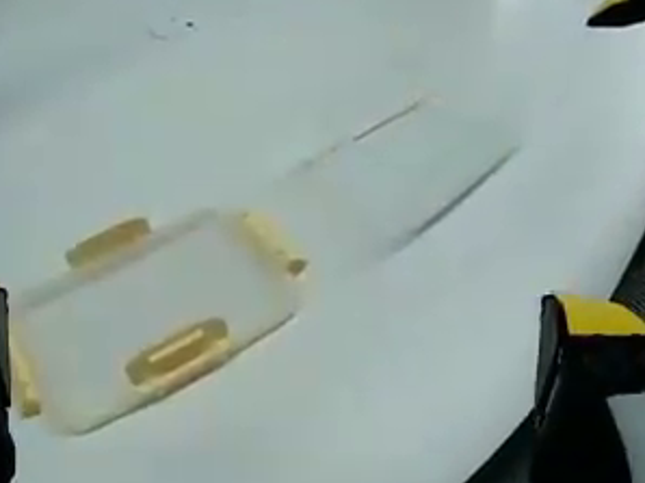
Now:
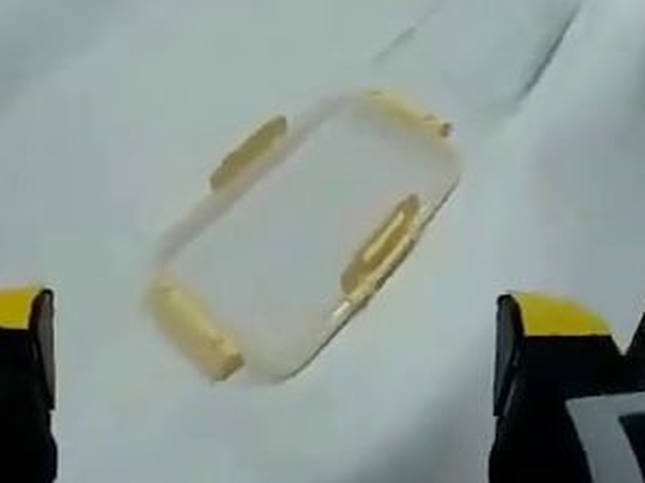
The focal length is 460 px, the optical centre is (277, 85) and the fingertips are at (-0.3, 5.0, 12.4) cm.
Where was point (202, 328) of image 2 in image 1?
[21, 371]
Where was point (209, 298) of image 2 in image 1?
[37, 351]
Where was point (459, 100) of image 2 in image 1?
[332, 237]
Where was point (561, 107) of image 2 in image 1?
[440, 261]
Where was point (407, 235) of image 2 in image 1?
[210, 352]
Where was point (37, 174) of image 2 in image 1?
out of view
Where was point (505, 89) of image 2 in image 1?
[385, 234]
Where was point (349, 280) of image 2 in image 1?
[134, 373]
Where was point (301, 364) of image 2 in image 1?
[90, 429]
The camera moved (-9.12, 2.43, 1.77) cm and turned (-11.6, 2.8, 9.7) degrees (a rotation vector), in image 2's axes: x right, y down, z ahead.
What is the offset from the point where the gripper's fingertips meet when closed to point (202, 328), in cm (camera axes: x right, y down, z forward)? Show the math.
In image 1: (21, 371)
Lens distortion: too large to triangulate
Estimated depth ≈ 20.5 cm
Right of the camera ≈ -3.8 cm
Down from the camera ≈ 12.2 cm
Offset = (right, down, depth) - fingertips = (-3.8, 12.2, 20.5) - (-0.3, 5.0, 12.4) = (-3.5, 7.2, 8.1) cm
Between the fingers? no
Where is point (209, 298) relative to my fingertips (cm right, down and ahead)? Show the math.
In image 1: (37, 351)
Lens distortion: too large to triangulate
Estimated depth ≈ 22.4 cm
Right of the camera ≈ -3.6 cm
Down from the camera ≈ 11.3 cm
Offset = (right, down, depth) - fingertips = (-3.6, 11.3, 22.4) - (-0.3, 5.0, 12.4) = (-3.3, 6.3, 10.0) cm
Between the fingers? no
